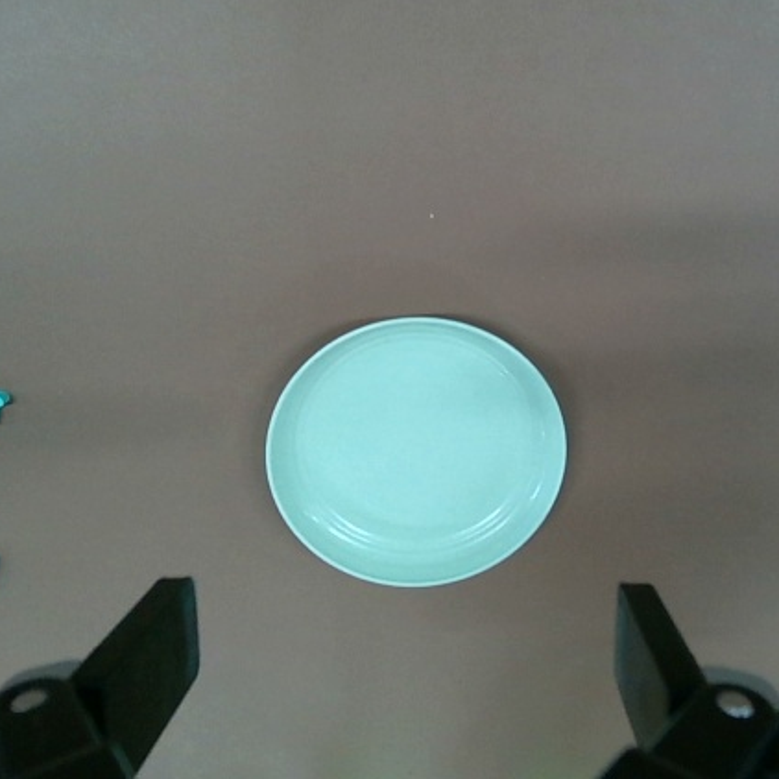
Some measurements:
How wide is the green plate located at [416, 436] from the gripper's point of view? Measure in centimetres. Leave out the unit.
19.8

